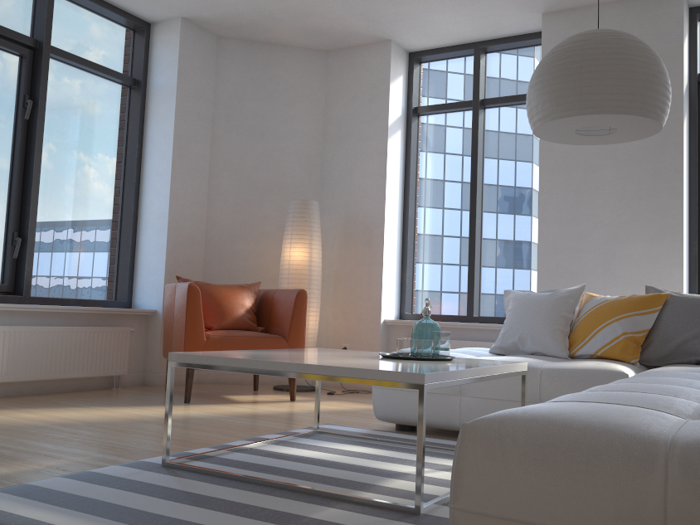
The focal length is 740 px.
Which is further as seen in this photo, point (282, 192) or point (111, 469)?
point (282, 192)

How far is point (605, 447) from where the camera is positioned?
1392mm

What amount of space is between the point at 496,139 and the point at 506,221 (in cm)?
71

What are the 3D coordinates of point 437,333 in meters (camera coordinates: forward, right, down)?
(3.14, 0.37, 0.30)

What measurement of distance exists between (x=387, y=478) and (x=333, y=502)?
0.42m

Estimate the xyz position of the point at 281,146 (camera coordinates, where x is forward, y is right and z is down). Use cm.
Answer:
(647, -60, -102)

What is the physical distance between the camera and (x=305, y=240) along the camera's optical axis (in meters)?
5.95

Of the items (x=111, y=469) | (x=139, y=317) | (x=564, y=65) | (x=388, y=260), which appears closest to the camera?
(x=111, y=469)

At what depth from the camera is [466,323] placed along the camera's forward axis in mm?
5811

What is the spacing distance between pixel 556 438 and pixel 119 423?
299 centimetres

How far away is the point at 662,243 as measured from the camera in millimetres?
5081

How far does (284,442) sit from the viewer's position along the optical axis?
11.3 ft

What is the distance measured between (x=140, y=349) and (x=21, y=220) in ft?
4.41

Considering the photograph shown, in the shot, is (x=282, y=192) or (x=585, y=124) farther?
(x=282, y=192)

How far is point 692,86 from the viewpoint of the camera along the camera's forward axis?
17.7 feet

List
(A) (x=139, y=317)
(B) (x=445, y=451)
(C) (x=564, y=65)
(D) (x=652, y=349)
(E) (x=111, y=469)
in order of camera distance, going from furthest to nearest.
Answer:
(A) (x=139, y=317)
(D) (x=652, y=349)
(B) (x=445, y=451)
(C) (x=564, y=65)
(E) (x=111, y=469)

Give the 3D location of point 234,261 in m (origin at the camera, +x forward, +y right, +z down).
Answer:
(6.30, -0.99, -0.01)

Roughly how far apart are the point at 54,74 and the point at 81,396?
7.88 feet

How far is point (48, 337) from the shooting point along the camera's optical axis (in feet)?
16.3

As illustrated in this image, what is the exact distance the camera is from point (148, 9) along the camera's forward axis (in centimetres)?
587

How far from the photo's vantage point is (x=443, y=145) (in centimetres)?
648

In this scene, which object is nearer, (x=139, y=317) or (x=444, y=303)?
(x=139, y=317)

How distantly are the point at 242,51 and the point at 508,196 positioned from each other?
8.63 ft
